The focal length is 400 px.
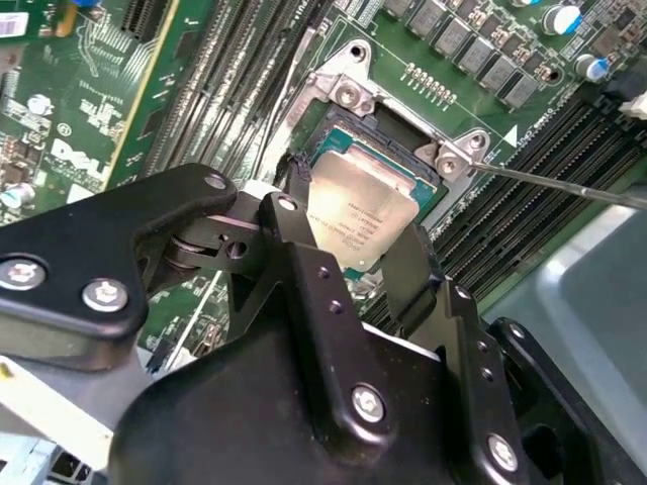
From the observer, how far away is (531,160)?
15.4 centimetres

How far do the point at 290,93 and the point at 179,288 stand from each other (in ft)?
0.37

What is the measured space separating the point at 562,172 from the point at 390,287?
0.08m

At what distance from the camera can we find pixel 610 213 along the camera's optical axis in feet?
0.54

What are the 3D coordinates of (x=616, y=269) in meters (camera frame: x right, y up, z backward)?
(0.113, -0.012, -0.153)

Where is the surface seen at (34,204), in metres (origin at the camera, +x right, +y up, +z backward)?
(-0.131, 0.016, -0.180)

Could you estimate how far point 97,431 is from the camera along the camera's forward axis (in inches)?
2.26

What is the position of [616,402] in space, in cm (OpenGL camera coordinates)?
(9.4, -5.2, -12.7)

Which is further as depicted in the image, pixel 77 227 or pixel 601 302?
pixel 601 302

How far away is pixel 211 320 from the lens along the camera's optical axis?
211 millimetres

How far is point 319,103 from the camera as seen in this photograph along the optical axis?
0.15 m

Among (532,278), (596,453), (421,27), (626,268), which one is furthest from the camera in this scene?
(532,278)

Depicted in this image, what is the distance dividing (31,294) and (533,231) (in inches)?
6.86

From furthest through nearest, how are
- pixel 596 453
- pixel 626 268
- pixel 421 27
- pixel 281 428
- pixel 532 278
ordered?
pixel 532 278 > pixel 626 268 > pixel 421 27 > pixel 596 453 > pixel 281 428

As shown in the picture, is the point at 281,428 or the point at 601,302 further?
the point at 601,302

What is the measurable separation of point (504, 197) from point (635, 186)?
50 millimetres

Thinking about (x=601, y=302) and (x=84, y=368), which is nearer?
(x=84, y=368)

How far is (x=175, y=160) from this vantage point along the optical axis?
161mm

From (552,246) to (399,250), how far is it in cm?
7.4

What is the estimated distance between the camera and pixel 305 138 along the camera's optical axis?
156mm

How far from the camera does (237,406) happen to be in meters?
0.06

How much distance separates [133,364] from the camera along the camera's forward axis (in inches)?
2.66

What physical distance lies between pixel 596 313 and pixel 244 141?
0.15m
